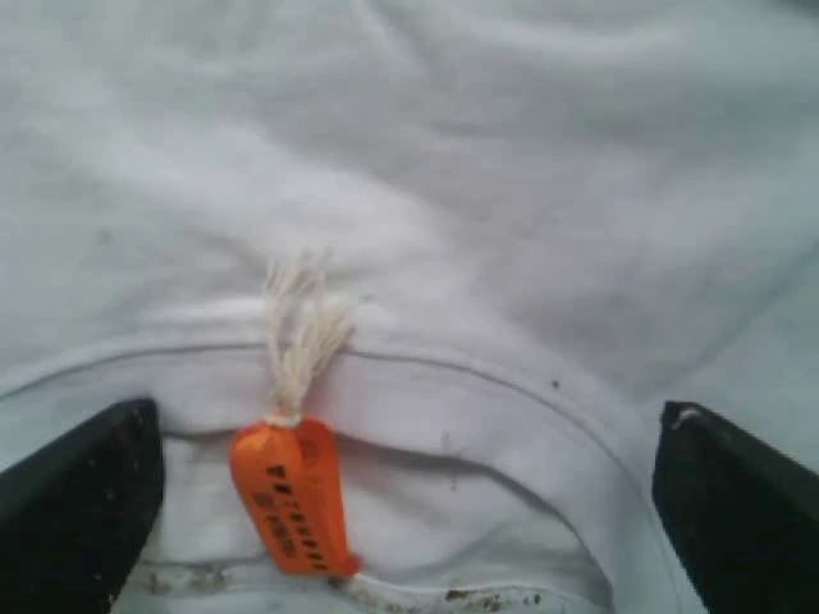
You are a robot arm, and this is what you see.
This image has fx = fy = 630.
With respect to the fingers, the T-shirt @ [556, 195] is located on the right.
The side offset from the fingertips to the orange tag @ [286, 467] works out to 2.2cm left.
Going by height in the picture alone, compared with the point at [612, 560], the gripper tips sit higher.
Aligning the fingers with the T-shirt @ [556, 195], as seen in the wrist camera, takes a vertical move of 4.5cm up.
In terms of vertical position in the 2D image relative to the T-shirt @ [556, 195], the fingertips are further down.
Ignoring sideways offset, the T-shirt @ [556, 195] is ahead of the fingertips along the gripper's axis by 1.6cm.
